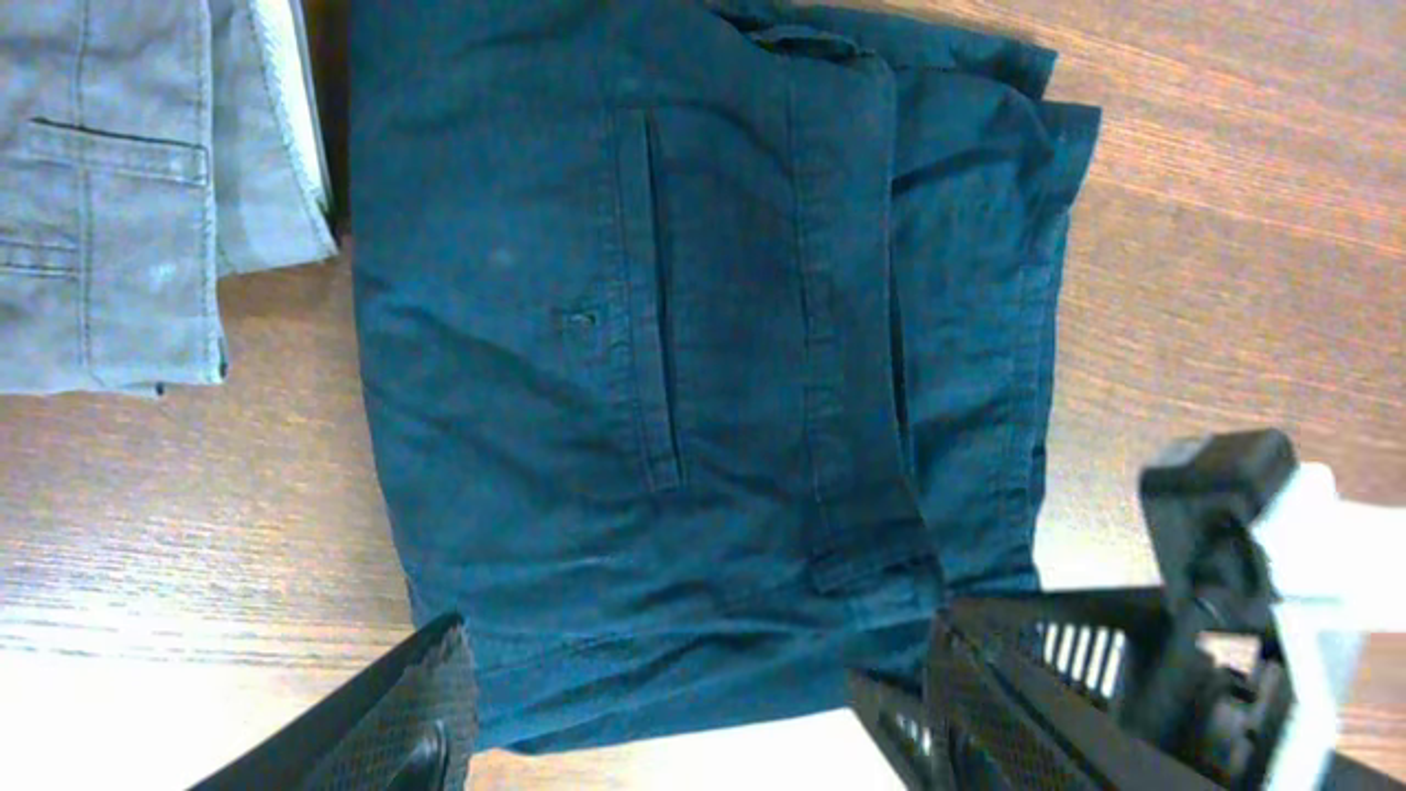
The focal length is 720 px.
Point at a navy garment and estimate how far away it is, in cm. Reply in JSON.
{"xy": [662, 330], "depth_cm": 27.2}
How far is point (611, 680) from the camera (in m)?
0.269
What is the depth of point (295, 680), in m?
0.300
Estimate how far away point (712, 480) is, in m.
0.273
